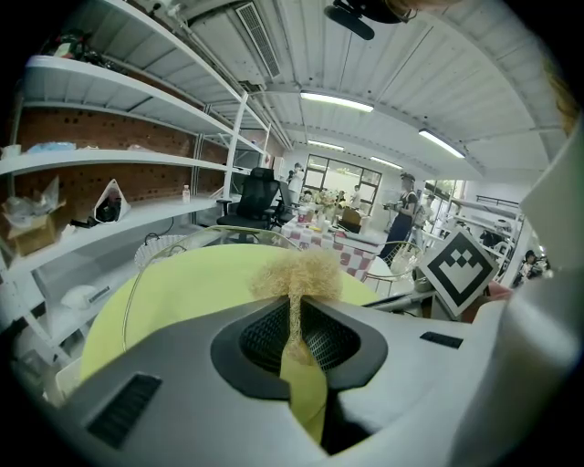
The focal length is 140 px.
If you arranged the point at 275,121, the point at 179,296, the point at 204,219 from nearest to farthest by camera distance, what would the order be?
the point at 179,296
the point at 204,219
the point at 275,121

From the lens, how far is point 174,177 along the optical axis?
1361 millimetres

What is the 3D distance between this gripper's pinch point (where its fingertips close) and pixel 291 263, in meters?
0.03

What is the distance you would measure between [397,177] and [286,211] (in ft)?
17.64

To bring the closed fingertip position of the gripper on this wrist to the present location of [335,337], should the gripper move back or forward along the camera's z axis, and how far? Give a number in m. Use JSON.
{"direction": "back", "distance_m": 0.043}

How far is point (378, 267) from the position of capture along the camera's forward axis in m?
1.05

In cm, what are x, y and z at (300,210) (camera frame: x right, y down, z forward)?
(6.8, -14.7, 113.5)

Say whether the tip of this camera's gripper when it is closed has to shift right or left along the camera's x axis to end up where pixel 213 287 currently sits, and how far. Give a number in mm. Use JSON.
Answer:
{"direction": "left", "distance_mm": 171}

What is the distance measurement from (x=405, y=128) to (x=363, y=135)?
1.36 metres

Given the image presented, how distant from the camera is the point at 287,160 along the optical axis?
17.523ft

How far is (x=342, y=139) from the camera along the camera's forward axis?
373.8cm

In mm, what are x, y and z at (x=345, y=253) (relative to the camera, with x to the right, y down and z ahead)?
(333, 160, 829)

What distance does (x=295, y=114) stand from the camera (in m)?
3.17

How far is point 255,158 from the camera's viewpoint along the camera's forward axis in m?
2.43

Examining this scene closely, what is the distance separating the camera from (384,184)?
482.9cm

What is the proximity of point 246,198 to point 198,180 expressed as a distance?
33.54 inches

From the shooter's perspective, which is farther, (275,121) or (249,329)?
(275,121)

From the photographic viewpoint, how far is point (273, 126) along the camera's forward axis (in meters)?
3.33

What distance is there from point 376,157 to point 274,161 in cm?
372.9

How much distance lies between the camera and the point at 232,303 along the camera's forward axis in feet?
0.75

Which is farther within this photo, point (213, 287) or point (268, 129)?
point (268, 129)

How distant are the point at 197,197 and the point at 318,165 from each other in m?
4.70

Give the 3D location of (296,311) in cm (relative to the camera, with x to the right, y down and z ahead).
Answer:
(0.3, 6.8, 10.2)

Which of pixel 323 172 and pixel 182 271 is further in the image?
pixel 323 172

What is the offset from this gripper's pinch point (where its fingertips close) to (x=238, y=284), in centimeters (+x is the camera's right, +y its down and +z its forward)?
(-12.8, 7.2, 17.2)

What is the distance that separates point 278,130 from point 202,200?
3.51m

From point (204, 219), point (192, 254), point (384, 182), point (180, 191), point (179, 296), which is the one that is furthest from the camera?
point (384, 182)
